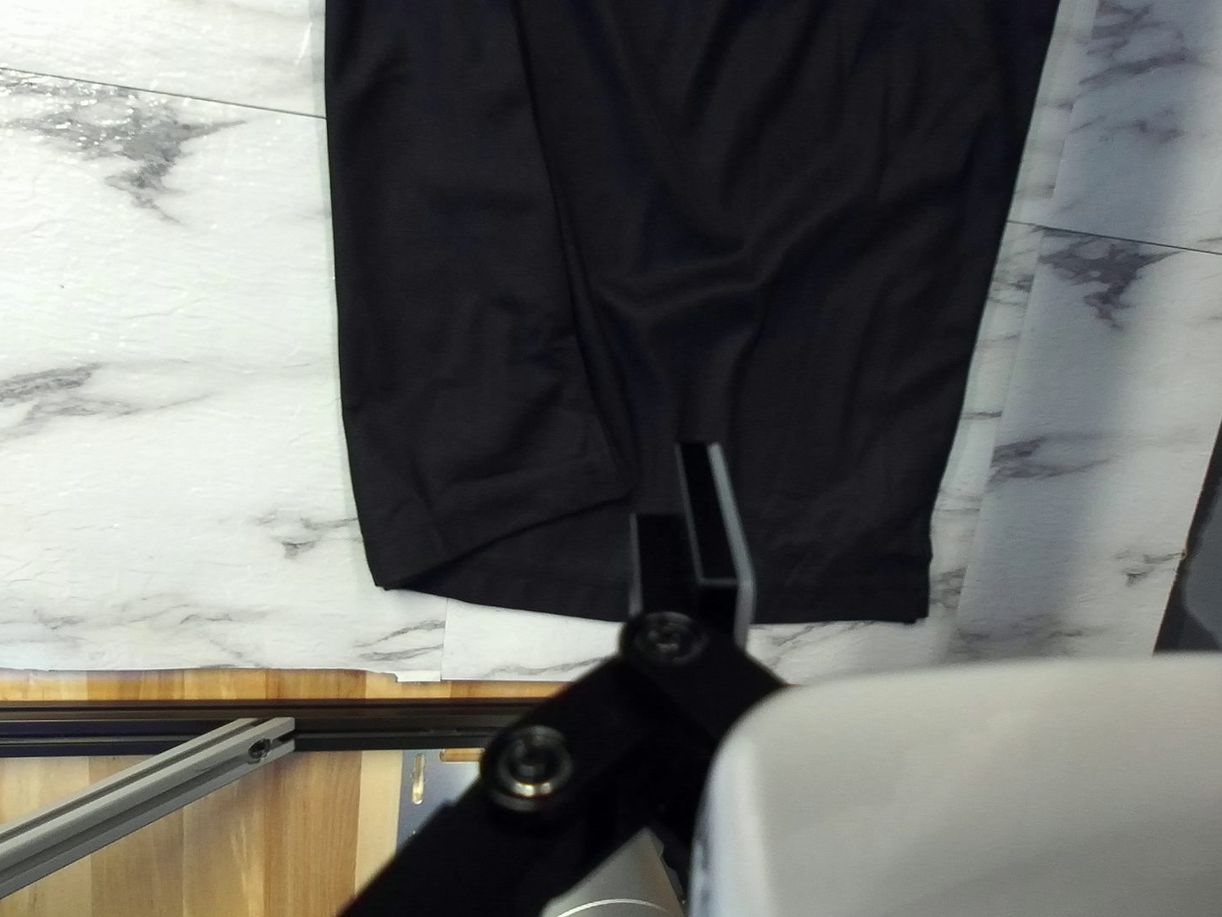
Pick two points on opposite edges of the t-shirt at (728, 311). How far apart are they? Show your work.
Physical size: about 34.0 cm
Endpoints: (339, 311), (981, 311)
Apparent size = 981 - 339 = 642 px
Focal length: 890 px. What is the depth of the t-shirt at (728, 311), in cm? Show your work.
Depth = focal length * physical size / apparent size = 890 * 34.0 / 642 = 47.1 cm
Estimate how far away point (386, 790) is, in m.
0.497
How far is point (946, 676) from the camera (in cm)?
8.0
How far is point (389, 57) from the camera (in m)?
0.398
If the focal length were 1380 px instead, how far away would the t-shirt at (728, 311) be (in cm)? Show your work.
Depth = focal length * physical size / apparent size = 1380 * 34.0 / 642 = 73.1 cm
